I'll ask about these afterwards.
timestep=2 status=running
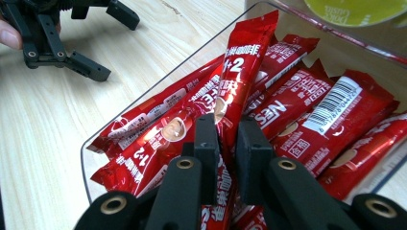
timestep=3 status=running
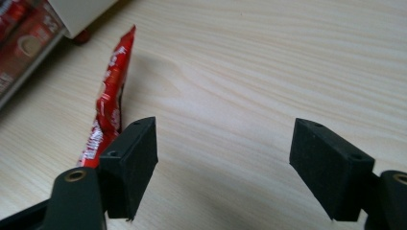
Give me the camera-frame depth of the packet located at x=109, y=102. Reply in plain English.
The camera sees the packet located at x=109, y=102 at a depth of 0.133 metres.
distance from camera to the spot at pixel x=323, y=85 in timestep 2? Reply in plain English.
The spot at pixel x=323, y=85 in timestep 2 has a depth from the camera of 0.120 metres.
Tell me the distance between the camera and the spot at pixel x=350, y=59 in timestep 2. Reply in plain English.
Along the camera's viewing axis, the spot at pixel x=350, y=59 in timestep 2 is 0.112 metres out.
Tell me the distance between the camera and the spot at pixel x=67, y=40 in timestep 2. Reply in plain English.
Along the camera's viewing axis, the spot at pixel x=67, y=40 in timestep 2 is 0.303 metres out.
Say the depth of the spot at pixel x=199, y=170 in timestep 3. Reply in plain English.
The spot at pixel x=199, y=170 in timestep 3 is at a depth of 0.133 metres.
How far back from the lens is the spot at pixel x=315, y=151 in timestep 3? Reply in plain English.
Measured from the camera, the spot at pixel x=315, y=151 in timestep 3 is 0.080 metres away.
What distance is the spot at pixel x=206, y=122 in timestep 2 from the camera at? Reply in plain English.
The distance from the camera to the spot at pixel x=206, y=122 in timestep 2 is 0.090 metres.
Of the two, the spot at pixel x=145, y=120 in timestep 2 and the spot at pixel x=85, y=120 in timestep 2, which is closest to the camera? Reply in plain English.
Between the spot at pixel x=145, y=120 in timestep 2 and the spot at pixel x=85, y=120 in timestep 2, the one that comes first in depth is the spot at pixel x=145, y=120 in timestep 2.
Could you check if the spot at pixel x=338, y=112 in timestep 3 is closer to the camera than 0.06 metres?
Nope.
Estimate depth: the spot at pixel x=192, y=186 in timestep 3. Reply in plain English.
The spot at pixel x=192, y=186 in timestep 3 lies at roughly 0.128 metres from the camera.
